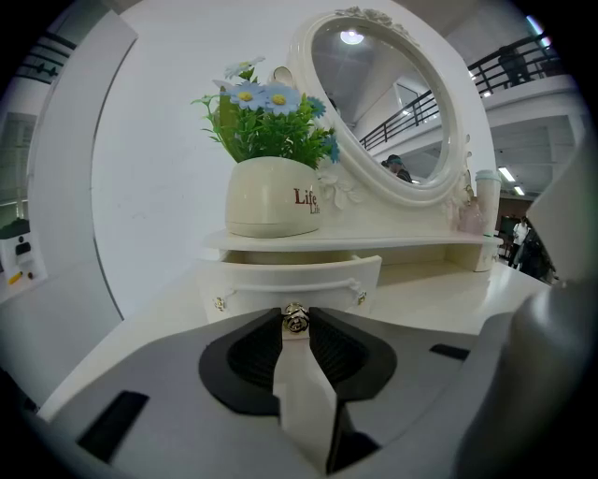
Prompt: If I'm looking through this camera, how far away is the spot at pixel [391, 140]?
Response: 24.4 cm

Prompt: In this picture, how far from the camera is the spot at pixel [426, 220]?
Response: 27.2 cm

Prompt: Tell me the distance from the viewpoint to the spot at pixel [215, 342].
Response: 5.6 cm

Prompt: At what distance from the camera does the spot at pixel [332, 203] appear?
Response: 24.9 cm

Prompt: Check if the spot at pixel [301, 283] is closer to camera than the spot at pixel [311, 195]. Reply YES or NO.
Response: YES

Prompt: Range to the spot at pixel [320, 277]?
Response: 10.6 cm

